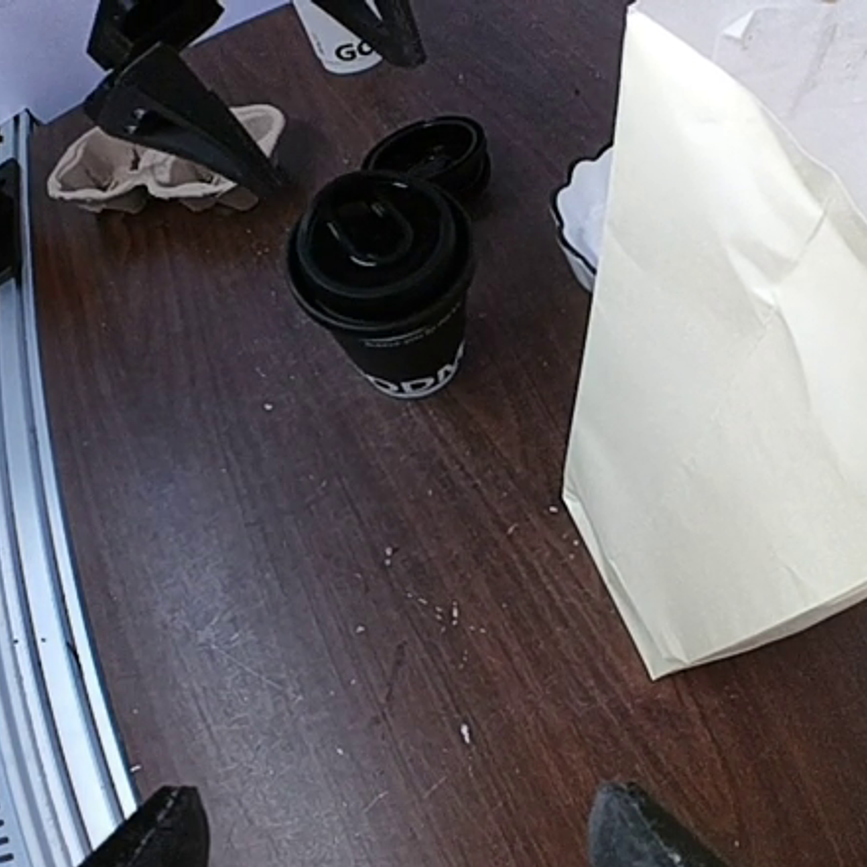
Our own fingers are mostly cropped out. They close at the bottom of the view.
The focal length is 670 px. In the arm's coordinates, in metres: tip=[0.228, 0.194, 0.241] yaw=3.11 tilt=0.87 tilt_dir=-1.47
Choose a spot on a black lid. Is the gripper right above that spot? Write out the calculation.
Black lid: pixel (379, 247)
Spot straight below the gripper: (476, 782)
Gap right in the picture ~ -0.023 m
Gap up in the picture ~ 0.230 m
Picture right, in the arm's axes = (cos(yaw), sin(yaw)) = (cos(3.11), sin(3.11)) = (-1.000, 0.032)
Picture up, in the arm's axes = (-sin(yaw), cos(yaw)) = (-0.032, -1.000)
Move = gap right * picture right + gap up * picture up = -0.023 * (-1.000, 0.032) + 0.230 * (-0.032, -1.000) = (0.016, -0.231) m
Goal = tip + move = (0.228, 0.194) + (0.016, -0.231) = (0.244, -0.037) m
Length of the move = sqrt(0.016**2 + (-0.231)**2) = 0.232 m
Lined up (within 0.02 m)? 0.232 >= 0.02, so no
